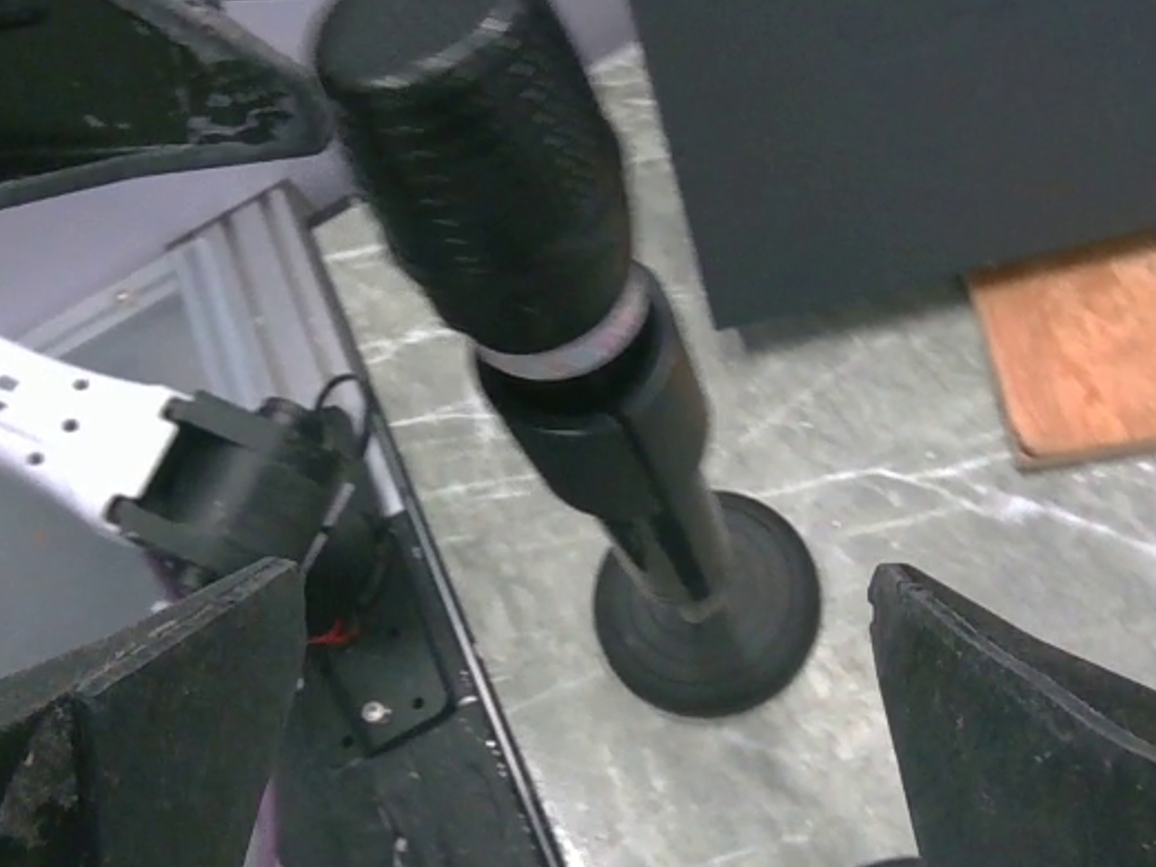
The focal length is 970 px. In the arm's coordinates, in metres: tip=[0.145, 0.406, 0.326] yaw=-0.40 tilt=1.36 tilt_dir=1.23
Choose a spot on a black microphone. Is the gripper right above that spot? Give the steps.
Black microphone: at (480, 143)
Where the gripper would land: (790, 826)
Error right in the image ≈ -0.004 m
Error up in the image ≈ 0.053 m
Image right, in the arm's axes = (cos(yaw), sin(yaw)) = (cos(-0.40), sin(-0.40)) = (0.921, -0.389)
Image up, in the arm's axes = (-sin(yaw), cos(yaw)) = (0.389, 0.921)
Move = error right × image right + error up × image up = -0.004 × (0.921, -0.389) + 0.053 × (0.389, 0.921) = (0.017, 0.050) m
Goal = tip + move = (0.145, 0.406) + (0.017, 0.050) = (0.162, 0.456) m
Length of the move = √(0.017² + 0.050²) = 0.053 m
Lined up (within 0.02 m)? 0.053 ≥ 0.02, so no
